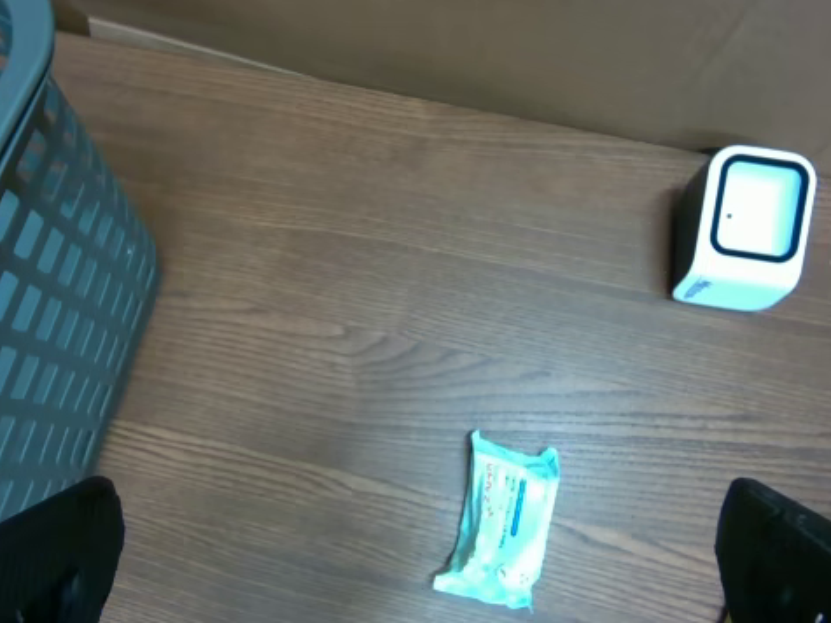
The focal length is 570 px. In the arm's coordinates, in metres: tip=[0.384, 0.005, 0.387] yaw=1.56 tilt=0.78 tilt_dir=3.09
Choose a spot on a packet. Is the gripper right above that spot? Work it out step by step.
Packet: pixel (490, 573)
Where the gripper would land: (389, 502)
Error right in the picture: about 0.079 m
Error up in the picture: about -0.050 m
Picture right, in the arm's axes = (cos(yaw), sin(yaw)) = (cos(1.56), sin(1.56)) = (0.011, 1.000)
Picture up, in the arm's axes = (-sin(yaw), cos(yaw)) = (-1.000, 0.011)
Move = error right * picture right + error up * picture up = 0.079 * (0.011, 1.000) + (-0.050) * (-1.000, 0.011) = (0.051, 0.078) m
New position = tip + move = (0.384, 0.005) + (0.051, 0.078) = (0.435, 0.083) m
Length of the move = sqrt(0.051^2 + 0.078^2) = 0.093 m
Lined up (within 0.02 m)? 0.093 >= 0.02, so no
